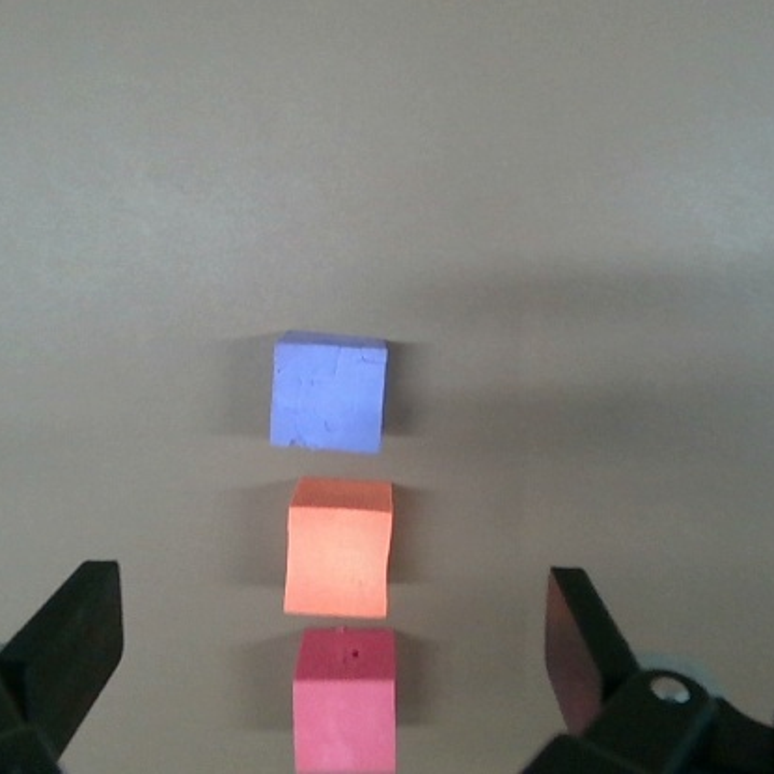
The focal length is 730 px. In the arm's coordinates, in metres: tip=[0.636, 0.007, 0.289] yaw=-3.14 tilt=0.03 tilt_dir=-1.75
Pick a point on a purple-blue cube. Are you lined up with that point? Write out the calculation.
Purple-blue cube: at (327, 383)
Spot straight below the gripper: (361, 420)
Offset right in the picture ≈ -0.018 m
Offset up in the picture ≈ 0.021 m
Picture right, in the arm's axes = (cos(yaw), sin(yaw)) = (cos(-3.14), sin(-3.14)) = (-1.000, -0.002)
Picture up, in the arm's axes = (-sin(yaw), cos(yaw)) = (0.002, -1.000)
Move = offset right × picture right + offset up × picture up = -0.018 × (-1.000, -0.002) + 0.021 × (0.002, -1.000) = (0.018, -0.021) m
Goal = tip + move = (0.636, 0.007) + (0.018, -0.021) = (0.654, -0.014) m
Distance to move = √(0.018² + (-0.021)²) = 0.028 m
Lined up (within 0.02 m)? 0.028 ≥ 0.02, so no
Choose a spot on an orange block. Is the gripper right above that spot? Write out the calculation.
Orange block: at (340, 517)
Spot straight below the gripper: (361, 420)
Offset right in the picture ≈ -0.013 m
Offset up in the picture ≈ -0.057 m
Picture right, in the arm's axes = (cos(yaw), sin(yaw)) = (cos(-3.14), sin(-3.14)) = (-1.000, -0.002)
Picture up, in the arm's axes = (-sin(yaw), cos(yaw)) = (0.002, -1.000)
Move = offset right × picture right + offset up × picture up = -0.013 × (-1.000, -0.002) + (-0.057) × (0.002, -1.000) = (0.013, 0.057) m
Goal = tip + move = (0.636, 0.007) + (0.013, 0.057) = (0.649, 0.064) m
Distance to move = √(0.013² + 0.057²) = 0.058 m
Lined up (within 0.02 m)? 0.058 ≥ 0.02, so no
